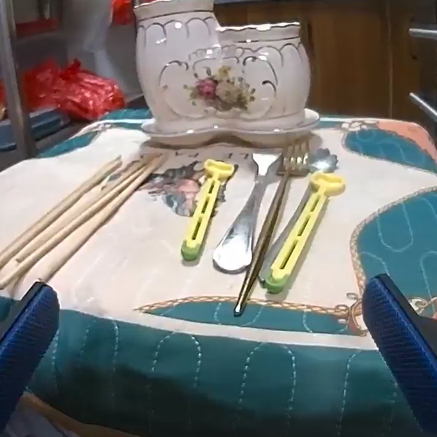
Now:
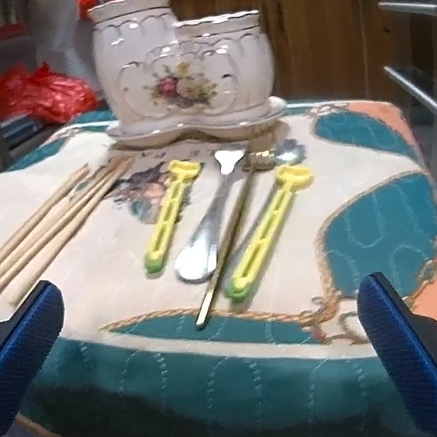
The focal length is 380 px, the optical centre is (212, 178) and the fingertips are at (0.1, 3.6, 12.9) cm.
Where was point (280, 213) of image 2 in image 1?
[315, 215]
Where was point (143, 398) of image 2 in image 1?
[174, 381]
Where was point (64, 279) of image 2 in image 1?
[95, 263]
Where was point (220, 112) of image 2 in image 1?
[256, 118]
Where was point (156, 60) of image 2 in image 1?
[198, 61]
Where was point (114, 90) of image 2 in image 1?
[153, 87]
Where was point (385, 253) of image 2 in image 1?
[415, 257]
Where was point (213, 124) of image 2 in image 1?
[248, 128]
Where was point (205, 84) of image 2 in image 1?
[245, 88]
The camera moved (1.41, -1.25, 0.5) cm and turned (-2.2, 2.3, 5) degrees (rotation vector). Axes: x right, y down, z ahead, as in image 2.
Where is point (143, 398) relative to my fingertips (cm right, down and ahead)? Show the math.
Match in image 1: (174, 381)
Lens distortion: too large to triangulate
Estimated depth ≈ 13.5 cm
Right of the camera ≈ -2.8 cm
Down from the camera ≈ 9.0 cm
Offset = (right, down, depth) − fingertips = (-2.8, 9.0, 13.5) − (0.1, 3.6, 12.9) = (-2.9, 5.4, 0.6) cm
Between the fingers? no
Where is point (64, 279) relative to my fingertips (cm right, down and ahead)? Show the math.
Match in image 1: (95, 263)
Lens distortion: too large to triangulate
Estimated depth ≈ 20.0 cm
Right of the camera ≈ -8.4 cm
Down from the camera ≈ 5.8 cm
Offset = (right, down, depth) − fingertips = (-8.4, 5.8, 20.0) − (0.1, 3.6, 12.9) = (-8.5, 2.2, 7.1) cm
Between the fingers? no
